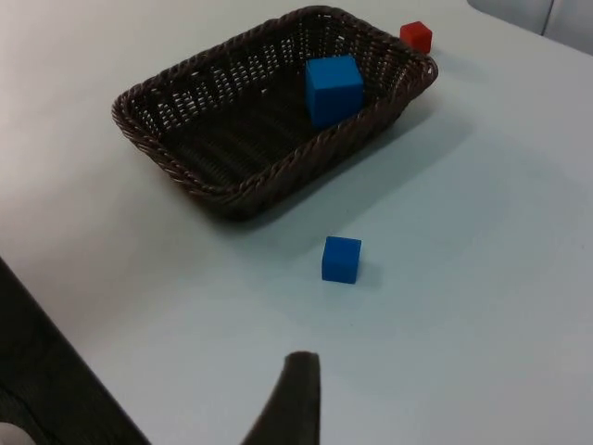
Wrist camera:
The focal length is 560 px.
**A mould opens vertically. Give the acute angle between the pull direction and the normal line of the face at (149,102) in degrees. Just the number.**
70

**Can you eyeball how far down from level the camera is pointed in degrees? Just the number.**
47

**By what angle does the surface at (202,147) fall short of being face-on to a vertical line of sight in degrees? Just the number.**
1

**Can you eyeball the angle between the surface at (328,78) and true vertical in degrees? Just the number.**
88

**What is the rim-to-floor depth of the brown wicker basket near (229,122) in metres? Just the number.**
0.059

